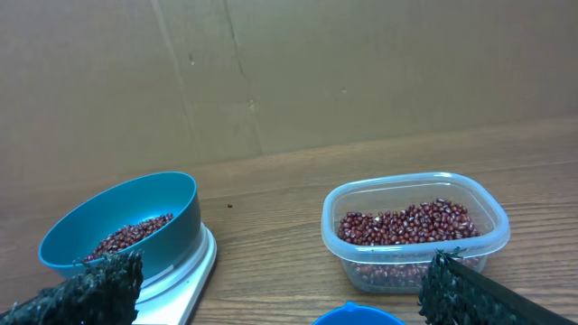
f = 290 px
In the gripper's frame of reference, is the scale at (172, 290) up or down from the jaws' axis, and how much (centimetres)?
It's 18.4cm down in the gripper's frame.
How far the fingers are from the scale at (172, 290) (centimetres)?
That's about 26.9cm.
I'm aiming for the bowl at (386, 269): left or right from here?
Right.
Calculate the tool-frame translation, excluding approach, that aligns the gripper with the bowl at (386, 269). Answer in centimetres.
It's 8.5cm right and 11.8cm down in the gripper's frame.
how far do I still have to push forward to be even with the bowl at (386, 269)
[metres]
0.119m forward.
